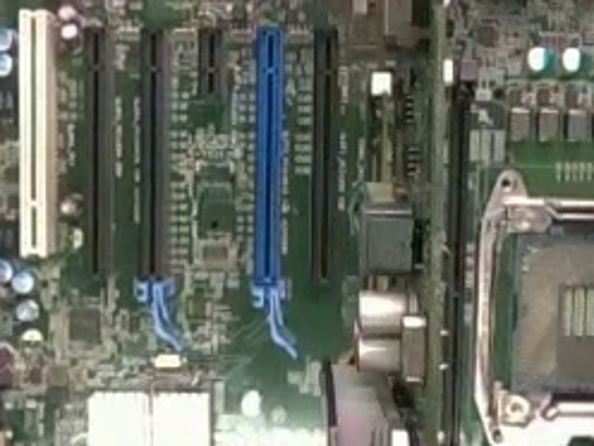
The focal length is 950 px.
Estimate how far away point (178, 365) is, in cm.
34.7
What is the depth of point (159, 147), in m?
0.340
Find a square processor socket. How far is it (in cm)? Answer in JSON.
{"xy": [580, 286], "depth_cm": 34.7}
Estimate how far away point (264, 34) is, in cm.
33.4
